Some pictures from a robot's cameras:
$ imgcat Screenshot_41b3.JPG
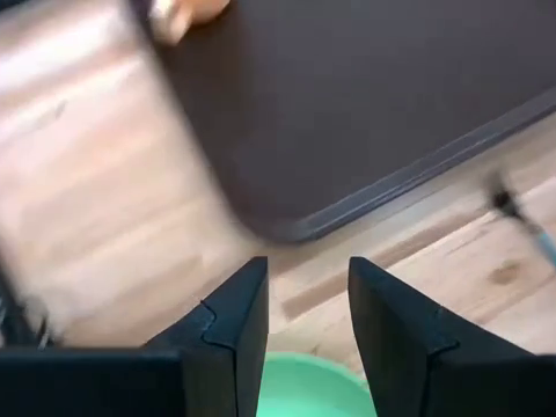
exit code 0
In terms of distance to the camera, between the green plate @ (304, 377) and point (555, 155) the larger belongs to point (555, 155).
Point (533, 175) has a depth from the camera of 16 in.
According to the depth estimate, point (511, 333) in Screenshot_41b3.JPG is 15 in from the camera.
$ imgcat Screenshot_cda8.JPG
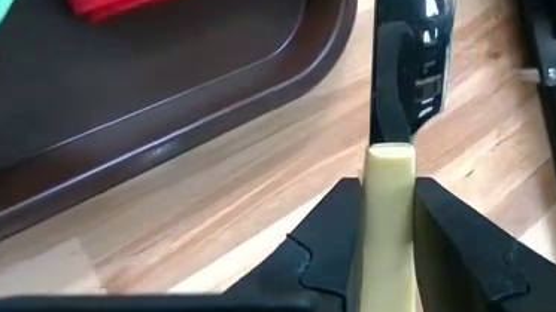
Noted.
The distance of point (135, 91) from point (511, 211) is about 12 in.
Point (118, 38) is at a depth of 9 in.
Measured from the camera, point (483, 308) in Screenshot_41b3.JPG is 15 in away.
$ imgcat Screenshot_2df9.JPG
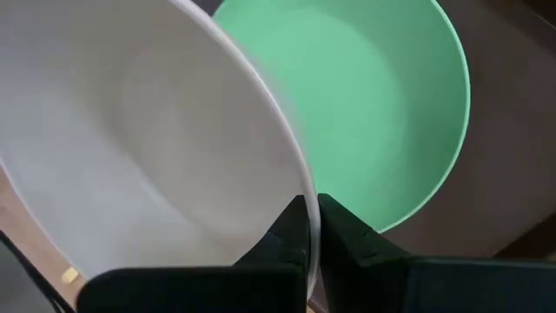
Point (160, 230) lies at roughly 7 in from the camera.
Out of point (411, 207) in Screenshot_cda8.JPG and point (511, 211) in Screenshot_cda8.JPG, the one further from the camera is point (511, 211) in Screenshot_cda8.JPG.
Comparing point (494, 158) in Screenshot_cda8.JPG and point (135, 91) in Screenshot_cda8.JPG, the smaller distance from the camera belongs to point (135, 91) in Screenshot_cda8.JPG.
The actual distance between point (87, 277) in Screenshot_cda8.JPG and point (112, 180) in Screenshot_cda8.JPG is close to 2 in.
